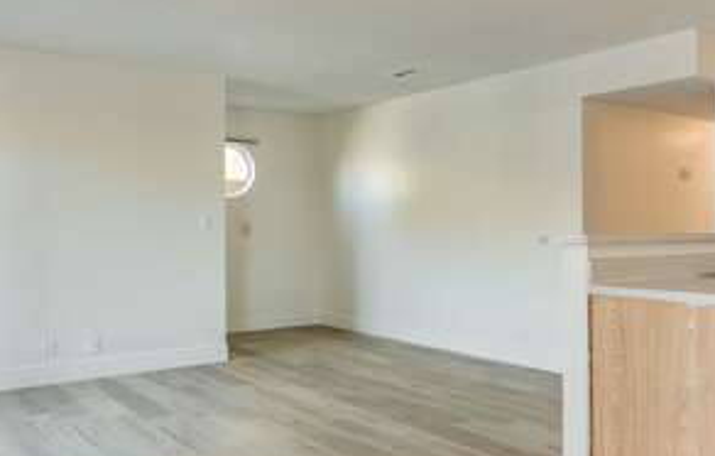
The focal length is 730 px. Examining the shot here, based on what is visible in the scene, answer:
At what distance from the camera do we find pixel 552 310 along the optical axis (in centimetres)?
569

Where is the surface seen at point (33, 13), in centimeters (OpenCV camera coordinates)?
(-191, -130, 472)

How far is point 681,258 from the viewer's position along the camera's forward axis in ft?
10.3

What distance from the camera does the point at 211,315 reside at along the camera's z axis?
21.1 feet

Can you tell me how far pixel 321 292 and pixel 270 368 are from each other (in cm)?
255

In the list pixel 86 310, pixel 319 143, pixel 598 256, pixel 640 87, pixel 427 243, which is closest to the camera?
pixel 598 256

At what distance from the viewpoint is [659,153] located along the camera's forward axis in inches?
237

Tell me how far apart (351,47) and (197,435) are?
2.81m

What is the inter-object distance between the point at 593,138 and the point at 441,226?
5.92 feet

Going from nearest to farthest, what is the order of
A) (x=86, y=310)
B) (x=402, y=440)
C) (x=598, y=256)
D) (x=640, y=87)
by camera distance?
(x=598, y=256)
(x=402, y=440)
(x=640, y=87)
(x=86, y=310)

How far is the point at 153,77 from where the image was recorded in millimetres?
6176

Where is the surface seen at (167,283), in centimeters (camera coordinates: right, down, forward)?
(-149, 44, 625)

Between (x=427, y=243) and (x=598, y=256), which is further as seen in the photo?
(x=427, y=243)

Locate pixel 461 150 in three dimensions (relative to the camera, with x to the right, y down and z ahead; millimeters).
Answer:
(975, -709, 6593)

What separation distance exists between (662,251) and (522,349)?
300 centimetres

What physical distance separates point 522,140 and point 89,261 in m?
3.52

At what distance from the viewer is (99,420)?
4664 mm

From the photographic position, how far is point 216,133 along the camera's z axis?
643 cm

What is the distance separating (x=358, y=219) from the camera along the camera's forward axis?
313 inches

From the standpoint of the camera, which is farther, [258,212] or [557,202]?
[258,212]

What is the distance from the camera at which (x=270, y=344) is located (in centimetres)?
723

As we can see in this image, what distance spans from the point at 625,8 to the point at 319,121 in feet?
15.7

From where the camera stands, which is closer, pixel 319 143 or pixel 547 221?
pixel 547 221
